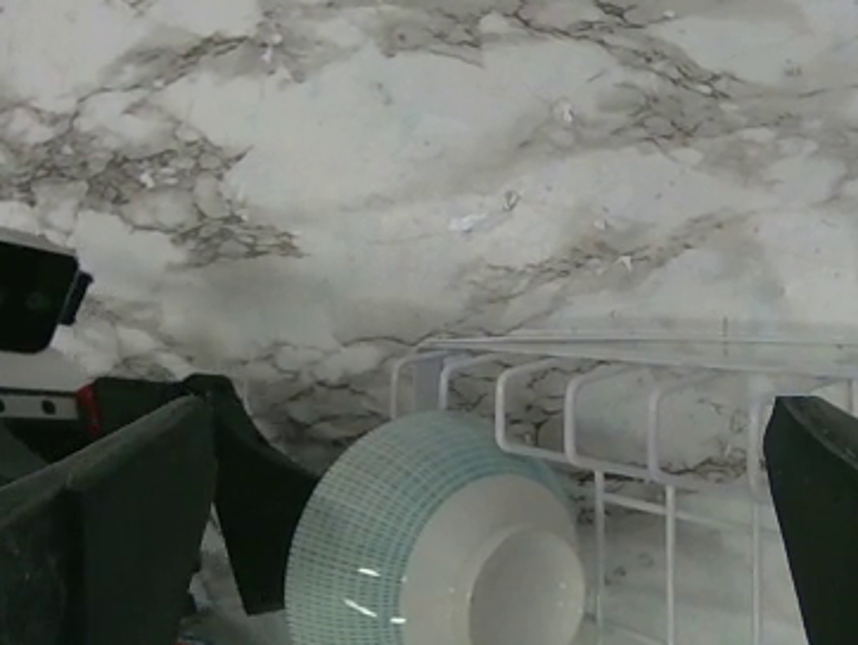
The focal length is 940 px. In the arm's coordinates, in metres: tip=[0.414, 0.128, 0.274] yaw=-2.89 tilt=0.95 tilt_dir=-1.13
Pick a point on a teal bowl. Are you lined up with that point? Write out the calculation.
Teal bowl: pixel (449, 586)
Spot straight below the gripper: (659, 365)
Gap right in the image ≈ -0.049 m
Gap up in the image ≈ -0.062 m
Image right, in the arm's axes = (cos(yaw), sin(yaw)) = (cos(-2.89), sin(-2.89)) = (-0.969, -0.249)
Image up, in the arm's axes = (-sin(yaw), cos(yaw)) = (0.249, -0.969)
Move = gap right · image right + gap up · image up = -0.049 · (-0.969, -0.249) + (-0.062) · (0.249, -0.969) = (0.032, 0.072) m
Goal = tip + move = (0.414, 0.128) + (0.032, 0.072) = (0.446, 0.200) m
Distance to move = √(0.032² + 0.072²) = 0.079 m
Lined up (within 0.02 m)? 0.079 ≥ 0.02, so no
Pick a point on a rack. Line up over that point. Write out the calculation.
Rack: pixel (669, 586)
Spot straight below the gripper: (659, 365)
Gap right in the image ≈ 0.004 m
Gap up in the image ≈ -0.094 m
Image right, in the arm's axes = (cos(yaw), sin(yaw)) = (cos(-2.89), sin(-2.89)) = (-0.969, -0.249)
Image up, in the arm's axes = (-sin(yaw), cos(yaw)) = (0.249, -0.969)
Move = gap right · image right + gap up · image up = 0.004 · (-0.969, -0.249) + (-0.094) · (0.249, -0.969) = (-0.027, 0.090) m
Goal = tip + move = (0.414, 0.128) + (-0.027, 0.090) = (0.387, 0.218) m
Distance to move = √((-0.027)² + 0.090²) = 0.094 m
Lined up to begin with (within 0.02 m)? 0.094 ≥ 0.02, so no
